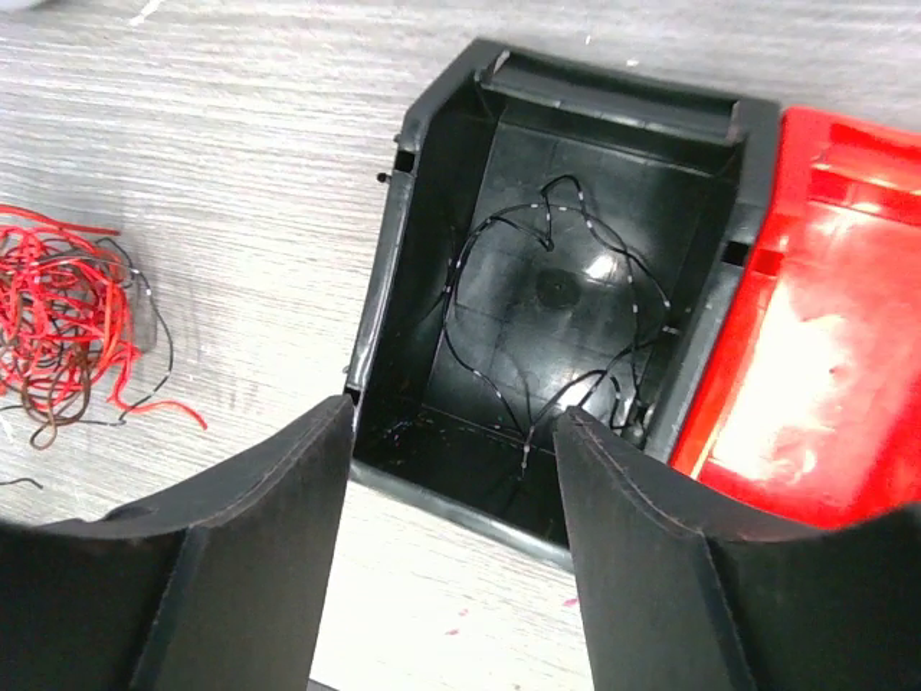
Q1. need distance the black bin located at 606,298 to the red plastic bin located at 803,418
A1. 98 millimeters

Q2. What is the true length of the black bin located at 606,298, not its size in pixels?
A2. 180 millimeters

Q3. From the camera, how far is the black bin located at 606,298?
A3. 257 millimeters

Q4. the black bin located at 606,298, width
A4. 117 millimeters

